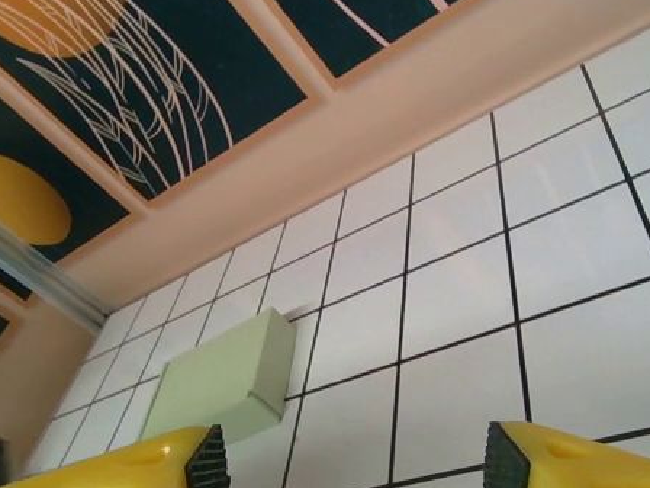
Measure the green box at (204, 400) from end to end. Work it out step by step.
Real size ≈ 16.2 cm
Opposite edges: (140, 433), (292, 357)
Size in the image = √((292 − 140)² + (433 − 357)²) = 170 px
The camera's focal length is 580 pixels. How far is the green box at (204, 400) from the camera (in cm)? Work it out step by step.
Distance from the camera = focal length × real size / size in the image = 580 × 16.2 / 170 = 55.3 cm
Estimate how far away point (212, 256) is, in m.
0.848
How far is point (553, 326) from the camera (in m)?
0.383
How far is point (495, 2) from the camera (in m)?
0.583
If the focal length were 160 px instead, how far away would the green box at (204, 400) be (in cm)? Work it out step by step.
Distance from the camera = focal length × real size / size in the image = 160 × 16.2 / 170 = 15.2 cm
